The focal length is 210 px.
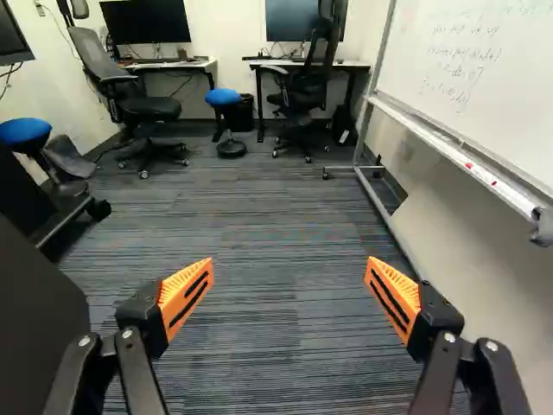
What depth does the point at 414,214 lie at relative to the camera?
1.218 metres

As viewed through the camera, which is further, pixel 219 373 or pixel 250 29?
pixel 250 29

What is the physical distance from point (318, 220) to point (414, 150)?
840 mm

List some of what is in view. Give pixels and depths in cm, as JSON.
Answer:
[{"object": "monitor", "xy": [146, 20], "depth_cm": 198.5}, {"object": "striped carpet", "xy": [268, 259], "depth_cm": 120.3}, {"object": "blue-topped stool", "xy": [224, 96], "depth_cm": 180.2}, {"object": "bench", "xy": [168, 64], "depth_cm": 203.4}, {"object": "black office chair", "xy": [148, 109], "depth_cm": 161.8}]

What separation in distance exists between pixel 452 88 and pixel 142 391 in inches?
46.56

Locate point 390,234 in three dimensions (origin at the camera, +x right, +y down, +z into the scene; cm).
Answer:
(70.9, 12.4, 136.3)

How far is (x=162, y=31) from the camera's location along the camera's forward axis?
2.062 meters

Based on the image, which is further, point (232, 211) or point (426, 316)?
point (232, 211)

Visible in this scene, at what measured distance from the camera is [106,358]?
0.100 meters

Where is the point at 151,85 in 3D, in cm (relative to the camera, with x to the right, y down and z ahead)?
(-164.8, -162.8, 254.4)

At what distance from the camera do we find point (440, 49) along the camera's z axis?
0.862 m

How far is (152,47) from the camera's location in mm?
2247

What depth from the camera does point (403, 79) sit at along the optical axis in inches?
44.50

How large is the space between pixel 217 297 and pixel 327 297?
548mm

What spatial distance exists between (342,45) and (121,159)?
2.731 metres

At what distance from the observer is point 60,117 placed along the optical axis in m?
1.753

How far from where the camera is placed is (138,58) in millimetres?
2325

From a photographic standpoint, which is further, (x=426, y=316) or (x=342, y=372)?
(x=342, y=372)
